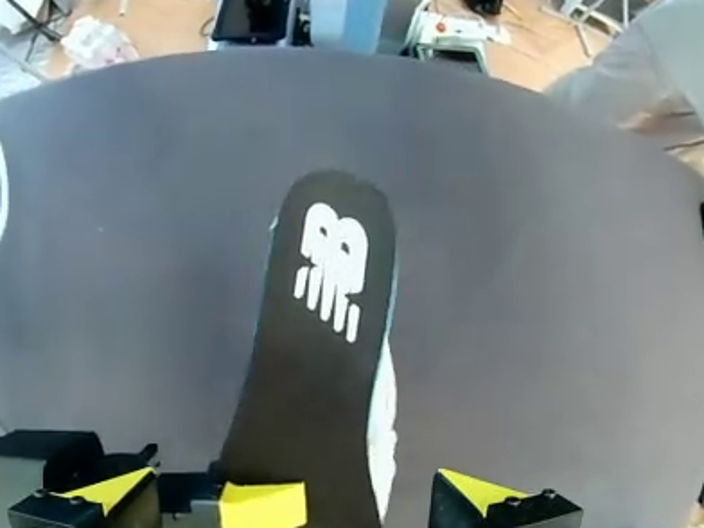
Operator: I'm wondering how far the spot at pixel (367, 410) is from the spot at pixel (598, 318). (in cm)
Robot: 42.1 cm
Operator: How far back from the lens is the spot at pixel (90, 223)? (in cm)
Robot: 37.8 cm
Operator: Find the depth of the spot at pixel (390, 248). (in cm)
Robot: 17.1 cm
